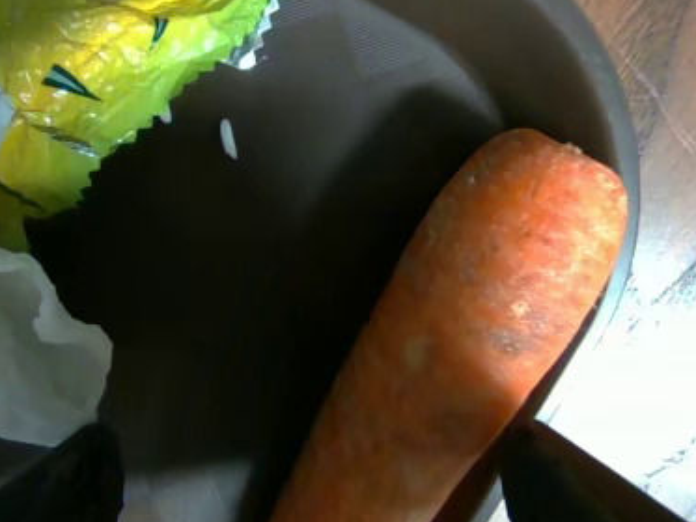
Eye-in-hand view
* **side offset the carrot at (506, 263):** 1.1 in right
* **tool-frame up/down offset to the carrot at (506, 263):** 1.3 in up
